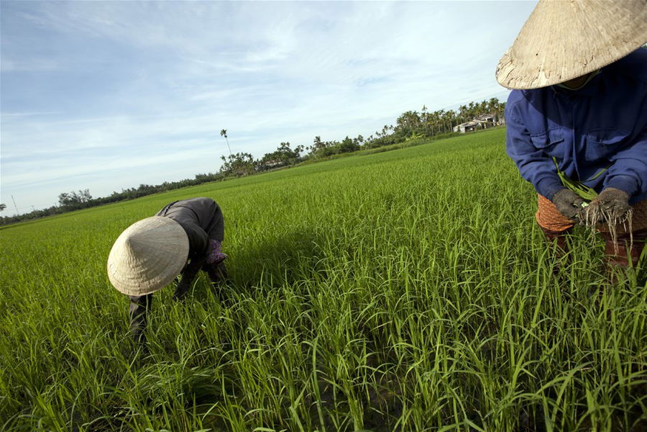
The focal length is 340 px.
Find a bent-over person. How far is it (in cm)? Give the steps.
Position in the image: (167, 254)
Edges: (124, 293), (218, 207)
Size in pixels = sqrt((218 - 124)^2 + (293 - 207)^2) = 127 px
True size ≈ 58.5 cm
Distance = focal length * true size / size in pixels = 340 * 58.5 / 127 = 156.6 cm
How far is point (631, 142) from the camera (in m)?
1.257
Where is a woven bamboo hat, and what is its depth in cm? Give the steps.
Position in the image: (147, 255)
Edges: (113, 285), (180, 226)
Size in pixels = sqrt((180 - 113)^2 + (285 - 226)^2) = 89 px
True size ≈ 38.1 cm
Distance = focal length * true size / size in pixels = 340 * 38.1 / 89 = 145.6 cm
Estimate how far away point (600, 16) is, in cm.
109.8
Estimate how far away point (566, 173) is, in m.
1.404
